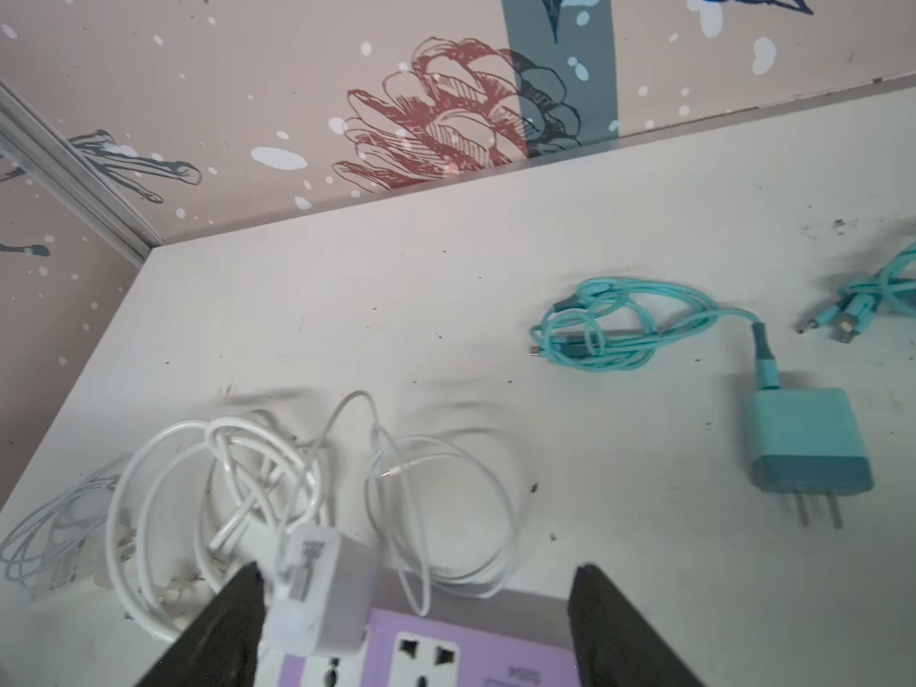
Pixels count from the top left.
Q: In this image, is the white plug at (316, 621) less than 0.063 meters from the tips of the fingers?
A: No
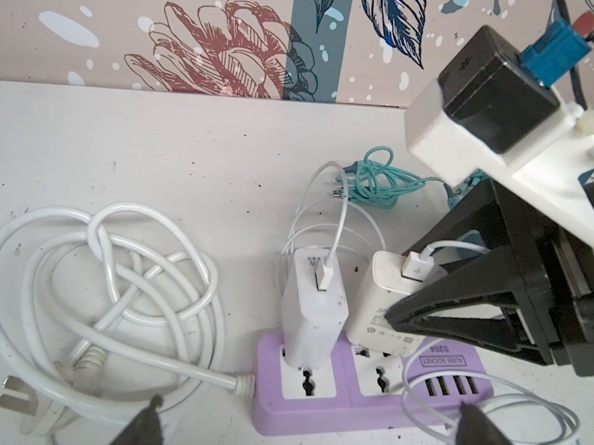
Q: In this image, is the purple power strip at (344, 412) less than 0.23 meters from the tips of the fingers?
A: Yes
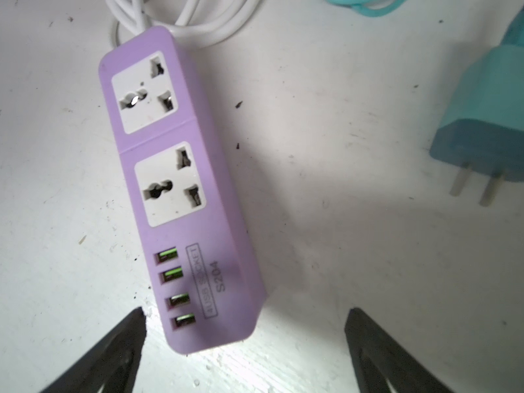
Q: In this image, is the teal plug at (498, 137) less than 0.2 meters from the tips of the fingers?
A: Yes
